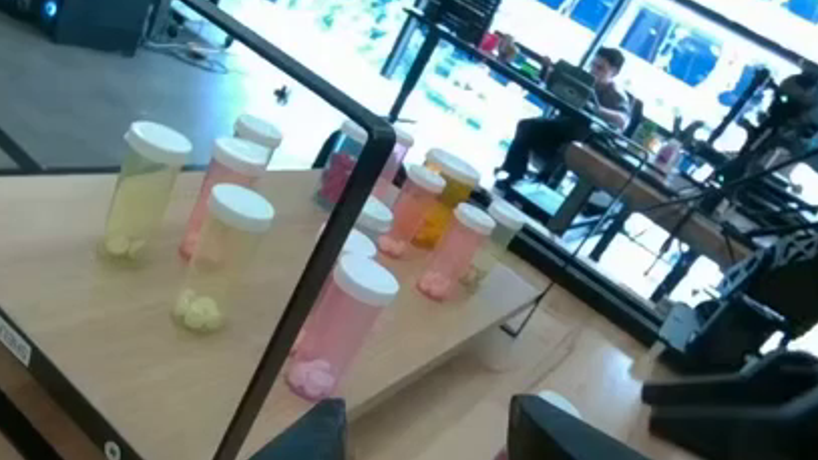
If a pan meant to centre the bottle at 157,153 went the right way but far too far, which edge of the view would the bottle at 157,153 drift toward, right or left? right
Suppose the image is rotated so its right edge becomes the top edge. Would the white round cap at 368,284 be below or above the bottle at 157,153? above
